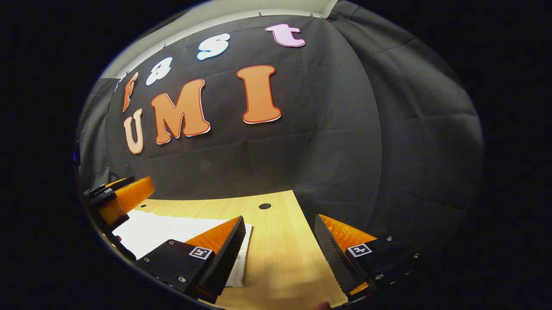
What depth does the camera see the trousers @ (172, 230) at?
Approx. 33.3 cm.
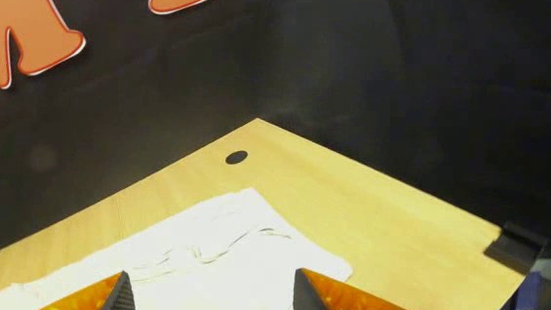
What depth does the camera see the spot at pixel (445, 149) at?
Approx. 76.3 cm.
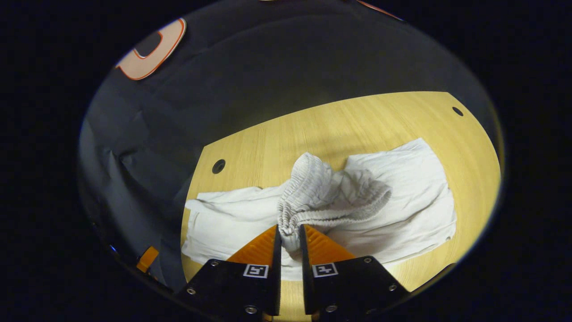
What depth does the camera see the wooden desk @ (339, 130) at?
Approx. 35.2 cm.
